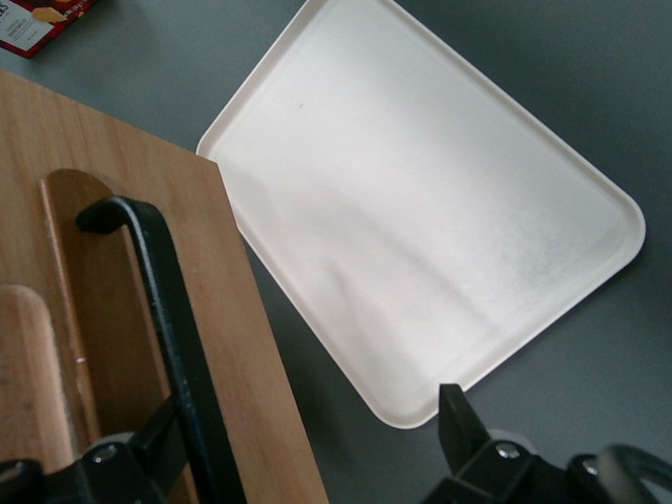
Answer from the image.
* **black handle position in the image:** x=168, y=314
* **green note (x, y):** not in the image
